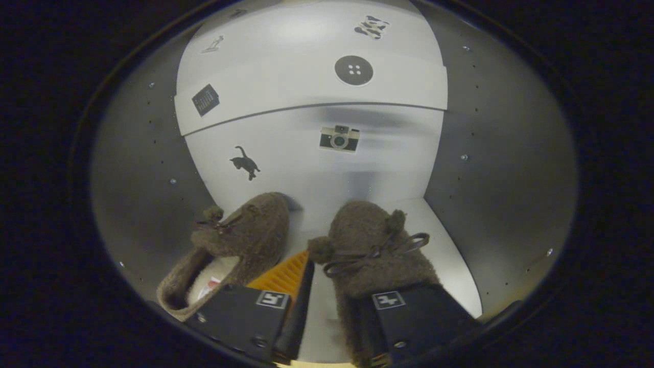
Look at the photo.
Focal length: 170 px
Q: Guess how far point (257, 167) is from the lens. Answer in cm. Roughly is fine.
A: 21 centimeters
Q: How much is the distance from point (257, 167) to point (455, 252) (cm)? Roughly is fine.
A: 29 centimeters
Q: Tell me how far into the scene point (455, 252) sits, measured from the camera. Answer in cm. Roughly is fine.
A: 16 centimeters
